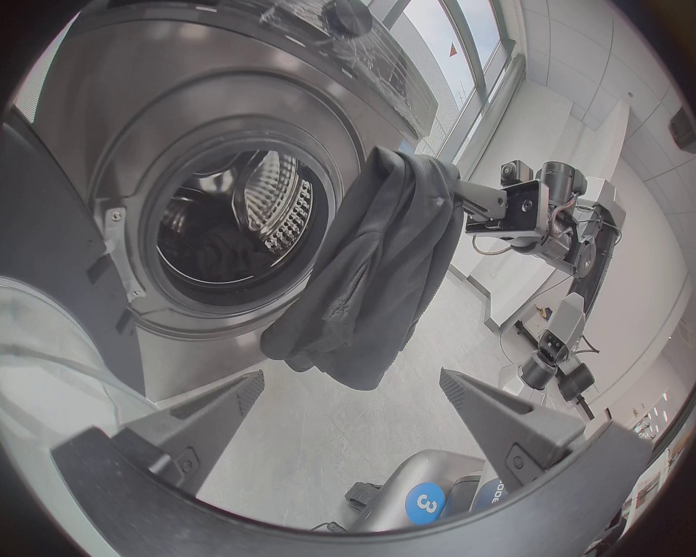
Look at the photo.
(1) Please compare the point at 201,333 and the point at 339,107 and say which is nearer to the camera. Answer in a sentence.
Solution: In this photo, of the point at 201,333 and the point at 339,107, the one closer to the camera is the point at 339,107.
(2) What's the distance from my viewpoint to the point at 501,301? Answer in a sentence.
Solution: As far as I can tell, the point at 501,301 is 1591 millimeters from the camera.
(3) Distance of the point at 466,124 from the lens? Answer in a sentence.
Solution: The distance from the camera to the point at 466,124 is 1359 millimeters.
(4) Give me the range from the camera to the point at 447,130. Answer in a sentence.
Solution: Measured from the camera, the point at 447,130 is 1425 millimeters away.
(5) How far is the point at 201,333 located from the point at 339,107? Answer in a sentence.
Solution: The straight-line distance between the point at 201,333 and the point at 339,107 is 447 millimeters.
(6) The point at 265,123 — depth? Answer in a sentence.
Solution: From where the picture was taken, the point at 265,123 is about 166 millimeters away.
